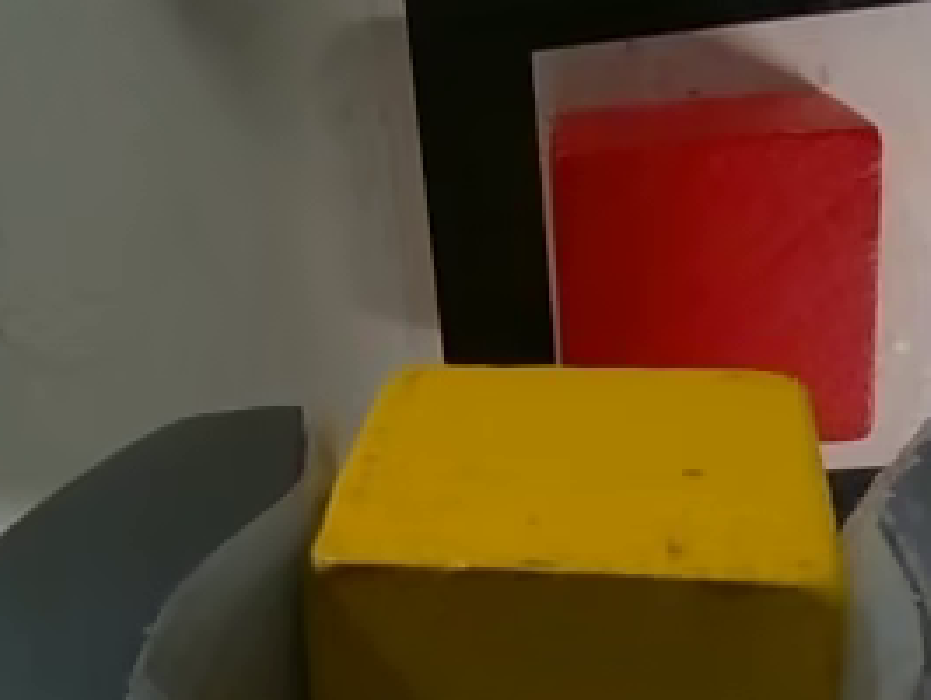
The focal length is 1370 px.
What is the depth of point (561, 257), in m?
0.172
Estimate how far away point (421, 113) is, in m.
0.209
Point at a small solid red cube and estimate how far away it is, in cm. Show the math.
Location: (708, 218)
Edge pixels: (554, 266), (876, 266)
Size in pixels = 876 - 554 = 322 px
Real size ≈ 3.9 cm
Distance from the camera = focal length × real size / size in pixels = 1370 × 3.9 / 322 = 16.6 cm
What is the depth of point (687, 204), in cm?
16.6
